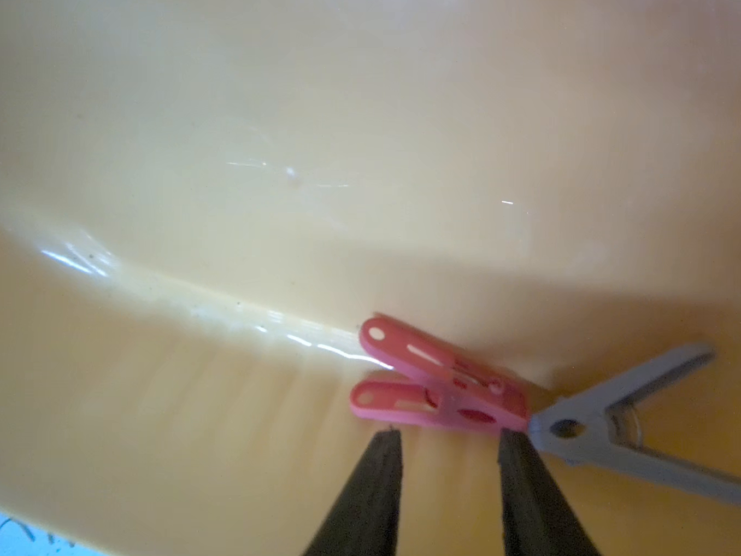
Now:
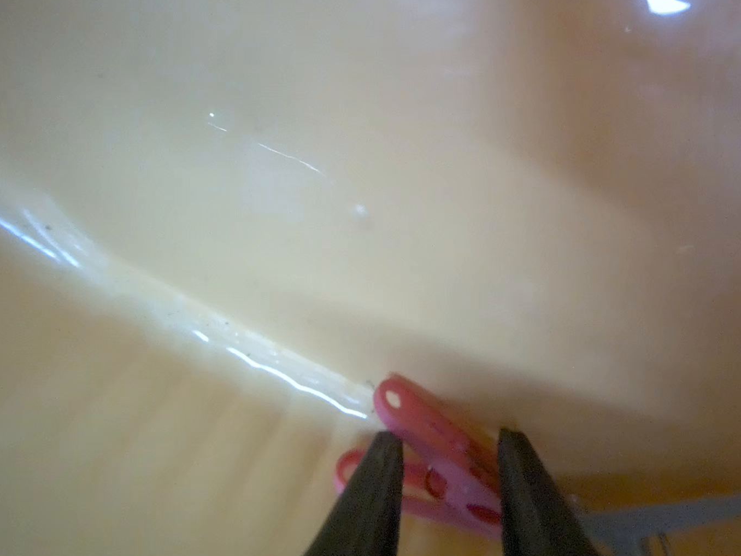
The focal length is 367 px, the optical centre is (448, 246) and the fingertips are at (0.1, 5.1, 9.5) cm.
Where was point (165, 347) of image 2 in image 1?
[197, 333]
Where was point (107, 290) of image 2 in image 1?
[146, 297]
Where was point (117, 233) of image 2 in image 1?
[130, 243]
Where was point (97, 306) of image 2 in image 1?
[141, 311]
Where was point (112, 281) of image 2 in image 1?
[148, 289]
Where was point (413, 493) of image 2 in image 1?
[415, 407]
